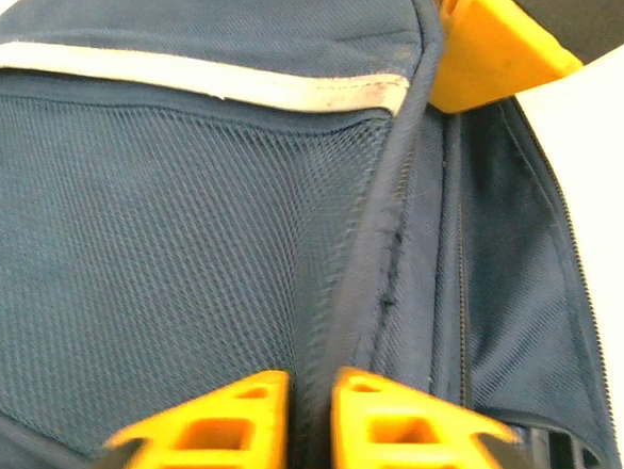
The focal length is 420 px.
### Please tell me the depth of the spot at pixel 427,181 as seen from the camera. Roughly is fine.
0.13 m.

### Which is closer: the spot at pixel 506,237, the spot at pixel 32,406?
The spot at pixel 32,406.

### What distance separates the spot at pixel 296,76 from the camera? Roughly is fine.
0.11 m.

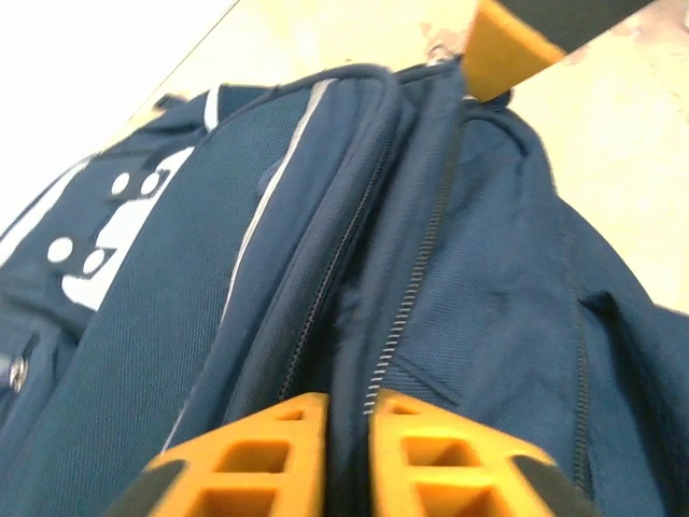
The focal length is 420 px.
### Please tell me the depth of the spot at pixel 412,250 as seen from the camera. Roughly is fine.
0.10 m.

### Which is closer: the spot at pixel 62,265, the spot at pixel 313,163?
The spot at pixel 313,163.

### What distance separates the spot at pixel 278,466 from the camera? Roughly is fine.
0.07 m.

